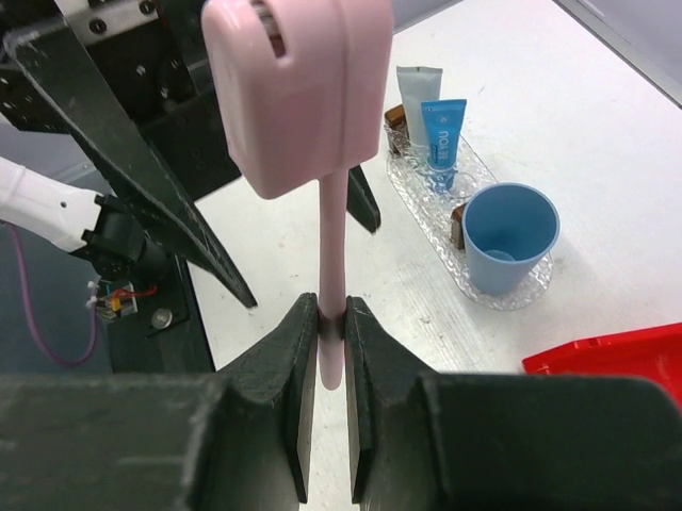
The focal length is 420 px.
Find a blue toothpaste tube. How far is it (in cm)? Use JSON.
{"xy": [443, 116], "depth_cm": 44.0}
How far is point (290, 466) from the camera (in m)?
0.07
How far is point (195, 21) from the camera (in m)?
0.17
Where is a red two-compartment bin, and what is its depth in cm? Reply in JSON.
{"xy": [647, 353], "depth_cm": 41.8}
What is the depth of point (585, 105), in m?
0.58
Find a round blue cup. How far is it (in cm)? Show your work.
Pixel: (509, 223)
Opposite edges: (469, 269), (539, 192)
Apparent size = √((539 − 469)² + (269 − 192)²) = 104 px
Physical size ≈ 10.4 cm
Depth = focal length × physical size / apparent size = 420 × 10.4 / 104 = 42.0 cm
